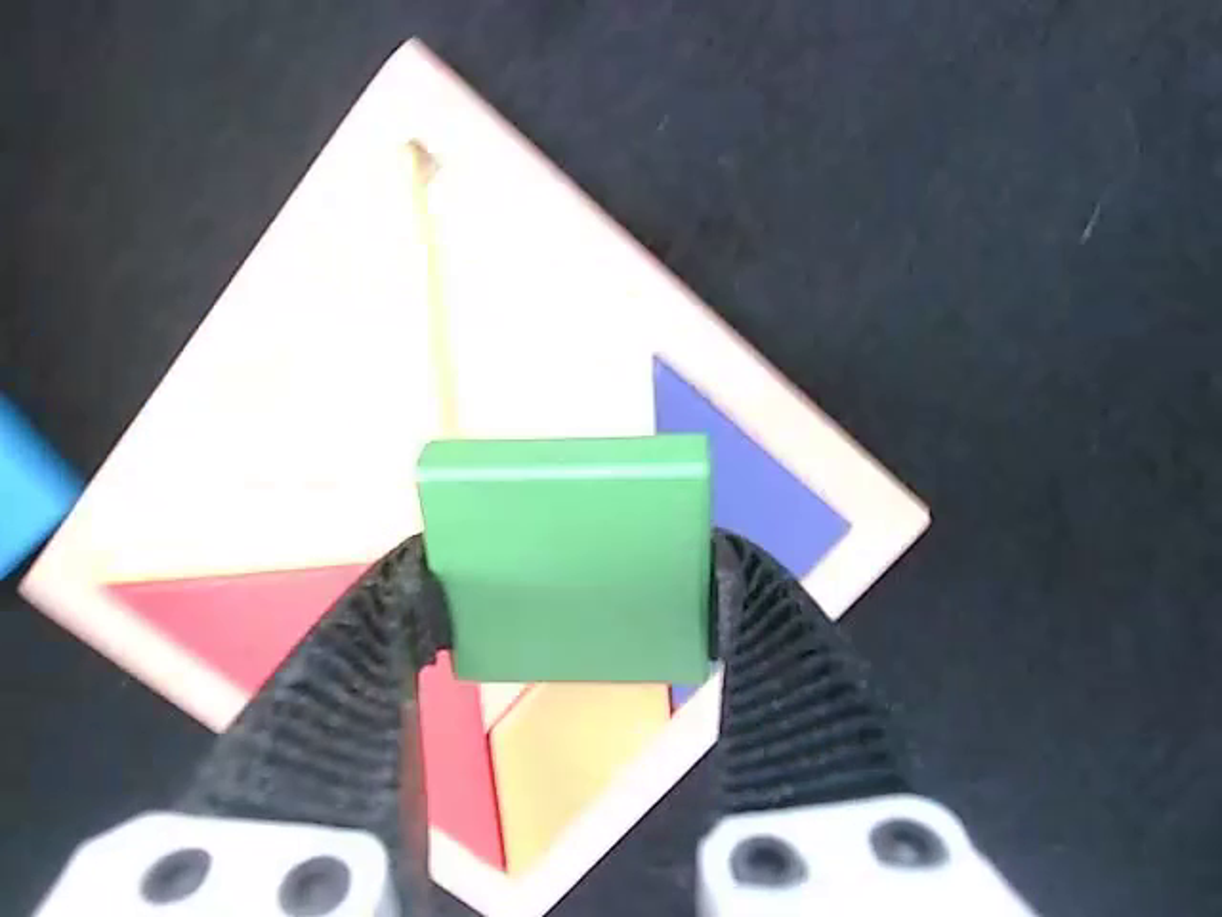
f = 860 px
Prompt: narrower than 0.68 inches, the green square?
Options: Yes | No
Response: No

Prompt: the green square or the tray nearer to camera
Options: the green square | the tray
Response: the green square

